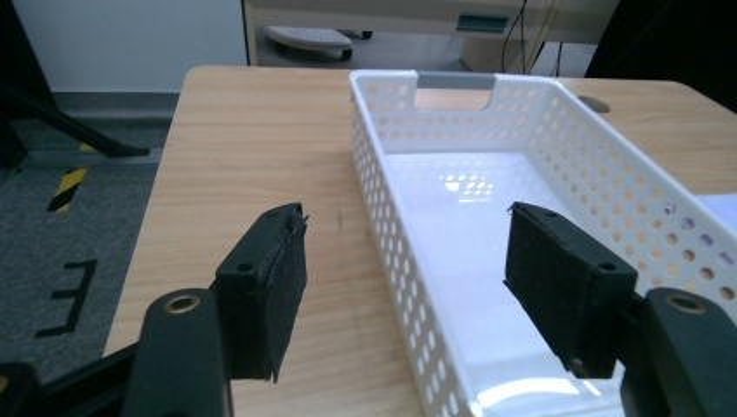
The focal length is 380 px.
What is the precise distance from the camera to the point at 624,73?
1.32m

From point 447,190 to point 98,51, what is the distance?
1330 mm

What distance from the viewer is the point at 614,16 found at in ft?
4.36

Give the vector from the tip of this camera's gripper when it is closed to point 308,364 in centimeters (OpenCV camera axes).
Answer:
(-4.6, 8.5, 11.0)

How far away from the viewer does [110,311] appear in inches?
34.77

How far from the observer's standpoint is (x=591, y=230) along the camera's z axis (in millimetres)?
323

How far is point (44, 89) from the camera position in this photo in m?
1.06

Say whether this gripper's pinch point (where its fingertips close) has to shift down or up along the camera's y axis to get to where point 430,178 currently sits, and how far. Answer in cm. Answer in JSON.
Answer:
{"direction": "up", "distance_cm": 3.7}

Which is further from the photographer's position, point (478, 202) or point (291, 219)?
point (478, 202)

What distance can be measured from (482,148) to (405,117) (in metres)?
0.10

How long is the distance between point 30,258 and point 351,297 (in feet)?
3.63

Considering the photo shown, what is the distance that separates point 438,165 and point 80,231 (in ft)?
3.58

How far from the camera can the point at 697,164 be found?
455 millimetres

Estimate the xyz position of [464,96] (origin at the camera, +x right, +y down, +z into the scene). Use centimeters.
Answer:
(10.0, -11.8, 39.4)

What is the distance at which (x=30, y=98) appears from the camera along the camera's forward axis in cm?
102.0

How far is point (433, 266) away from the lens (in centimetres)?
28.7

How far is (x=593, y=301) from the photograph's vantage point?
69mm

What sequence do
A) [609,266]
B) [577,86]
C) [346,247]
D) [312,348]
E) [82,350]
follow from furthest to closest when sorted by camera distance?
[82,350], [577,86], [346,247], [312,348], [609,266]

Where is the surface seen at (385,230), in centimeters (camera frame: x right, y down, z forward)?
(1.1, 1.4, 24.9)

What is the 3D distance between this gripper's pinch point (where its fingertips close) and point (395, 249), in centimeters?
11.7

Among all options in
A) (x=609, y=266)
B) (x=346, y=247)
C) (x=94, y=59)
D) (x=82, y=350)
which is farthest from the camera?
(x=94, y=59)

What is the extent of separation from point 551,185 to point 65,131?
1341 millimetres

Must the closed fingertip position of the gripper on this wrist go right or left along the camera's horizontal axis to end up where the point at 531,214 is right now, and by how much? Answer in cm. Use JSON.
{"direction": "right", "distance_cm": 2.9}

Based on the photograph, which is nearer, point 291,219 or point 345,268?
point 291,219

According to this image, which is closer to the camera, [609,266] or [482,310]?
[609,266]

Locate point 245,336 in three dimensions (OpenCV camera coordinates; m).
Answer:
(-0.023, 0.024, 0.070)

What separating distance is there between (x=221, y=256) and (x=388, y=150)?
0.19 m
